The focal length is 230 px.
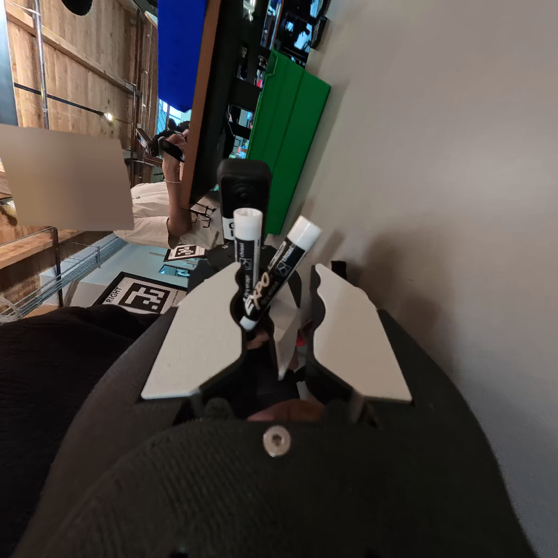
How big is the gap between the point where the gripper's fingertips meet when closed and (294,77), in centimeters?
36.8

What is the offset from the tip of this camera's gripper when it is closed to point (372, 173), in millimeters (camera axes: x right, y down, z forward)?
(83, -86, 61)

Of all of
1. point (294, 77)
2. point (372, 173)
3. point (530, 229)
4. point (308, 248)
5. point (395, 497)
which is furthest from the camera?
point (294, 77)

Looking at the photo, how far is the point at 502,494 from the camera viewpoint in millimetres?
47

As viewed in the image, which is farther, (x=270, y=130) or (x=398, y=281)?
(x=270, y=130)

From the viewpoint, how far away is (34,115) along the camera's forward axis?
2924mm

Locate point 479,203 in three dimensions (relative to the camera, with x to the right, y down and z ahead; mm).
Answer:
(96, -36, 112)

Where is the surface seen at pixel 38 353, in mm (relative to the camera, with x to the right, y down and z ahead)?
(-269, 83, 262)

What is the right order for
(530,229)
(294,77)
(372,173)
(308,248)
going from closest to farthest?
(530,229) → (308,248) → (372,173) → (294,77)

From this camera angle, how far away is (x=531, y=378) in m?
0.082

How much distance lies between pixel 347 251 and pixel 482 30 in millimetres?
152

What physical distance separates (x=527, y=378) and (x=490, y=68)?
0.151m

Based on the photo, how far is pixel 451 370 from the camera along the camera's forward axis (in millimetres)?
108

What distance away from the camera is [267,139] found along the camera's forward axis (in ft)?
1.294

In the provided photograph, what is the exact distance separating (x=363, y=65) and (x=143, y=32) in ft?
21.992

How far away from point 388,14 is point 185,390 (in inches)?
14.93

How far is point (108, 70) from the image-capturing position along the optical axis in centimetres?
380.3

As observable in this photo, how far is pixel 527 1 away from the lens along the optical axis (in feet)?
0.363

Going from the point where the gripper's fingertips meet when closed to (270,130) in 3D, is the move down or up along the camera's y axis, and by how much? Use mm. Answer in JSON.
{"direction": "up", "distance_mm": 239}

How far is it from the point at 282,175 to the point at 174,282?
495.3 centimetres

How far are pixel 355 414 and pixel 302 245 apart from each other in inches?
3.59

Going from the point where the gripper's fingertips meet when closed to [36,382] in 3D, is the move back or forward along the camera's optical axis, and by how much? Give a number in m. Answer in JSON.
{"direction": "forward", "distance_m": 0.094}

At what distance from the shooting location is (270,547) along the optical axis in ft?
0.123

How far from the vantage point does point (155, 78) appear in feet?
16.259

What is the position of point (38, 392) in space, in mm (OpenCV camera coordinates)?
(-242, 114, 235)

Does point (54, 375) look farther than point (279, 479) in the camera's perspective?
Yes
